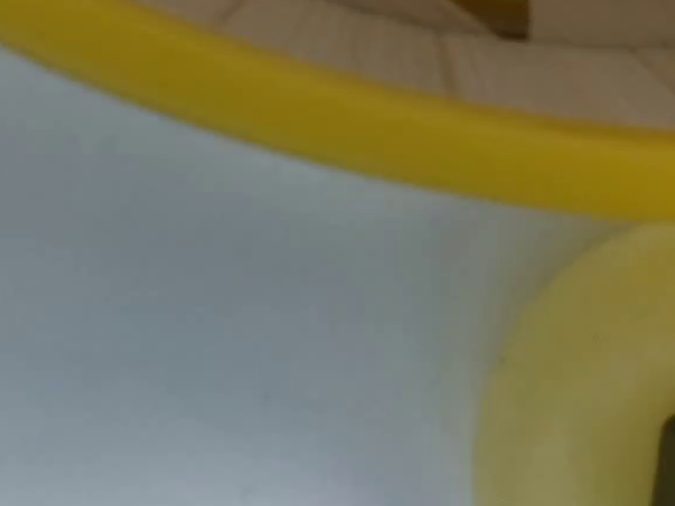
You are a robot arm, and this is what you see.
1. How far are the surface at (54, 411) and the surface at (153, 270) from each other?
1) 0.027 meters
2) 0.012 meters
1
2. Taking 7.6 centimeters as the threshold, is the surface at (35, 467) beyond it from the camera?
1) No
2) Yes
2
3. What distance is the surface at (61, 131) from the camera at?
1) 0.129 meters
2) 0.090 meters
1
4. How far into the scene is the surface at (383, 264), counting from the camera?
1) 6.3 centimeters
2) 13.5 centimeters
2
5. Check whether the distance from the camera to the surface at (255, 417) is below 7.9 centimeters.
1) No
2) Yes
1
